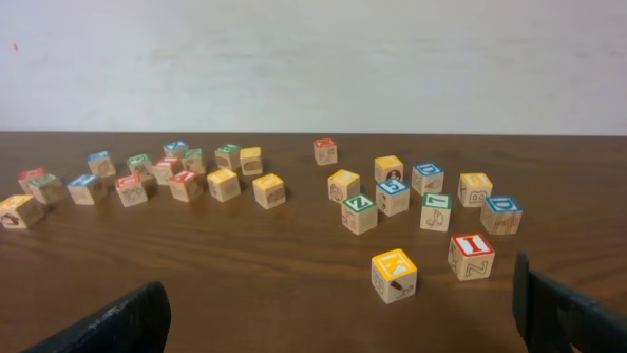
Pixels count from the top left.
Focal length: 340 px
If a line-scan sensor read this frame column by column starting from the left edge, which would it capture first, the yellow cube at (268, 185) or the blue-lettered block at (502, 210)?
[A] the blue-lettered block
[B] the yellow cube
[B]
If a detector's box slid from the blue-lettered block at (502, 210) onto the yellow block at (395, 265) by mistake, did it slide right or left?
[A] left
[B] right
[A]
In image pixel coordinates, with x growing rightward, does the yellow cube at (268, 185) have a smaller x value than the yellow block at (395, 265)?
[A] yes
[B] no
[A]
